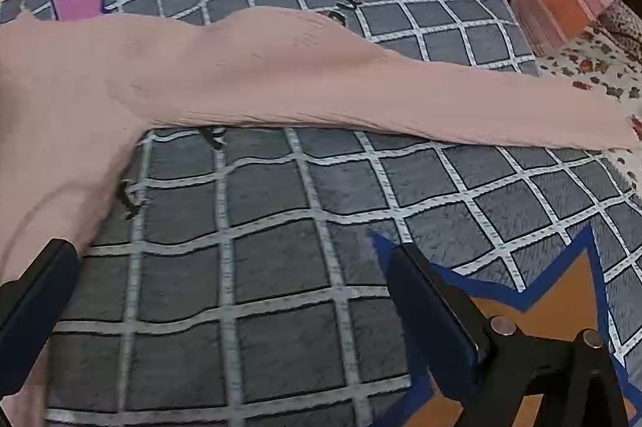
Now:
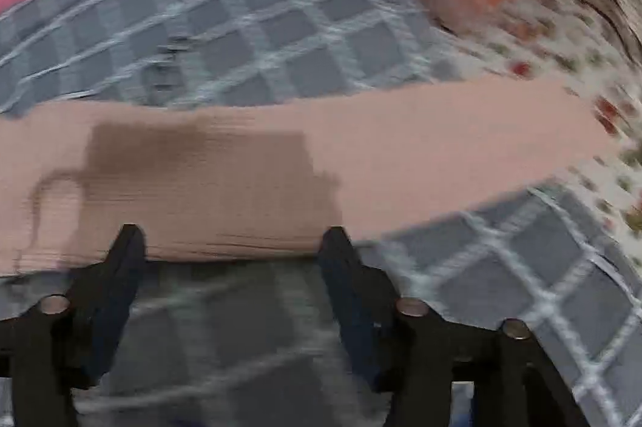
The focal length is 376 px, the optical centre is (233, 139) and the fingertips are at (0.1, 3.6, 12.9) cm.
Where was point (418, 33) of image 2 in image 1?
[517, 43]
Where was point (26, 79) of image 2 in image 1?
out of view
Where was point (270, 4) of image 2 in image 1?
out of view
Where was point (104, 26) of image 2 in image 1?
out of view
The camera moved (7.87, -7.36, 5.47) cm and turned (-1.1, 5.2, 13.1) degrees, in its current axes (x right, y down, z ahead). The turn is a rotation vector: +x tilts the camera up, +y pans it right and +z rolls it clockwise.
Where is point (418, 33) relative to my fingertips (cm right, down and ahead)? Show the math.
Same point in image 1: (517, 43)
Lens distortion: too large to triangulate
Depth ≈ 21.1 cm
Right of the camera ≈ 11.8 cm
Down from the camera ≈ -6.7 cm
Offset = (right, down, depth) - fingertips = (11.8, -6.7, 21.1) - (0.1, 3.6, 12.9) = (11.7, -10.3, 8.2) cm
Between the fingers? no
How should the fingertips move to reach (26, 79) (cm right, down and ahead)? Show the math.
Same point in image 1: out of view, so can't triangulate
Depth ≈ 25.6 cm
Right of the camera ≈ -16.0 cm
Down from the camera ≈ -4.6 cm
Offset = (right, down, depth) - fingertips = (-16.0, -4.6, 25.6) - (0.1, 3.6, 12.9) = (-16.1, -8.2, 12.7) cm
Between the fingers? no
